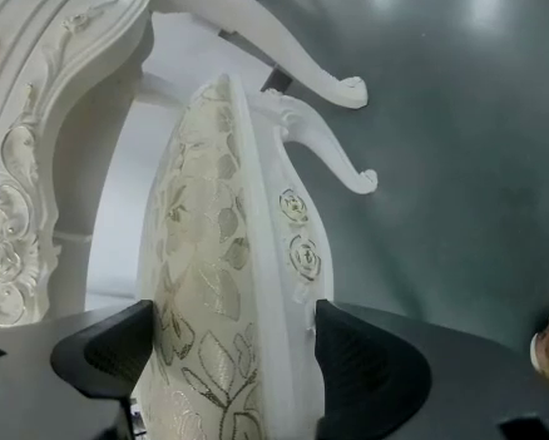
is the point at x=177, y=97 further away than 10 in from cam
yes
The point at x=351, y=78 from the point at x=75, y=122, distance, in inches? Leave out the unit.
27.2
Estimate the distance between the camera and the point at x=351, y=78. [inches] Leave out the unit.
16.7
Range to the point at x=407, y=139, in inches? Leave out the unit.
15.5
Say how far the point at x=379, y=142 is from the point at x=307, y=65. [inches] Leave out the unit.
10.1
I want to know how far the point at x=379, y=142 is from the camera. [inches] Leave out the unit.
17.6
